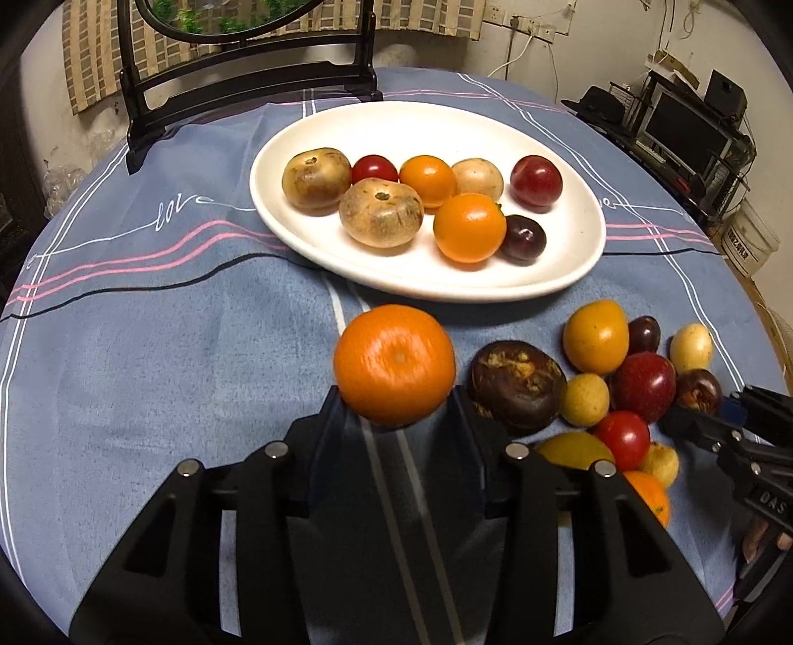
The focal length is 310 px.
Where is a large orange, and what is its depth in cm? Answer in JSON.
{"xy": [395, 368], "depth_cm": 9.9}
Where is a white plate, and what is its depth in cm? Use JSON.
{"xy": [397, 131], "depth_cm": 25.4}
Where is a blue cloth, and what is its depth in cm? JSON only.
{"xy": [136, 366], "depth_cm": 11.6}
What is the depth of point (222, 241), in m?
0.152
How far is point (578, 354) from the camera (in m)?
0.129
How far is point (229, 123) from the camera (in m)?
0.295
